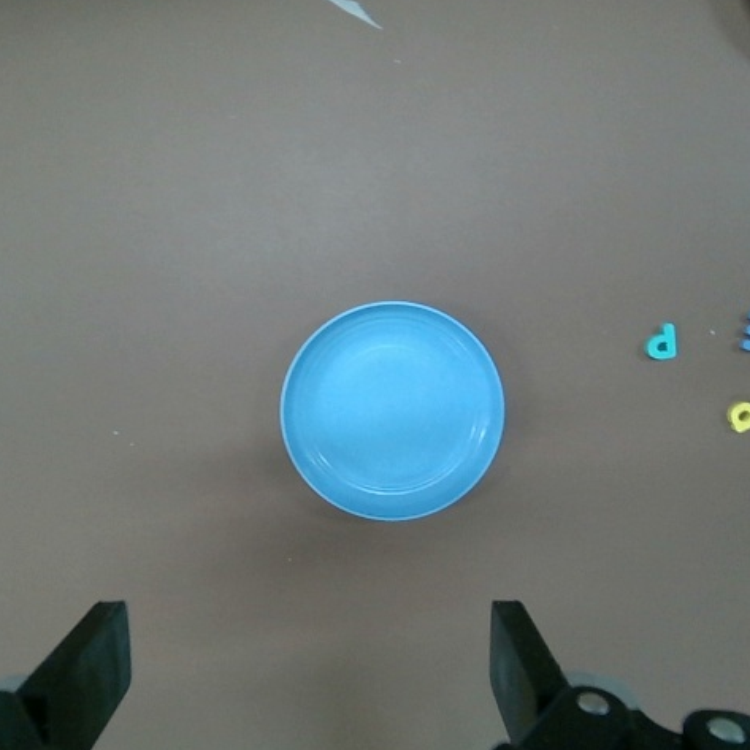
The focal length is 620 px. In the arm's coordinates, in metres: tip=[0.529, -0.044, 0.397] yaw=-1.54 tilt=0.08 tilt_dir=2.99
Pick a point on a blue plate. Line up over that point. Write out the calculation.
Blue plate: pixel (394, 398)
Going straight down, the gripper lands at: (345, 377)
Error right in the image ~ 0.043 m
Error up in the image ~ -0.021 m
Image right, in the arm's axes = (cos(yaw), sin(yaw)) = (cos(-1.54), sin(-1.54)) = (0.031, -1.000)
Image up, in the arm's axes = (-sin(yaw), cos(yaw)) = (1.000, 0.031)
Move = error right * image right + error up * image up = 0.043 * (0.031, -1.000) + (-0.021) * (1.000, 0.031) = (-0.020, -0.044) m
Target = tip + move = (0.529, -0.044) + (-0.020, -0.044) = (0.509, -0.088) m
Distance to move = sqrt((-0.020)**2 + (-0.044)**2) = 0.048 m
Lined up before the move (within 0.02 m)? 0.048 >= 0.02, so no
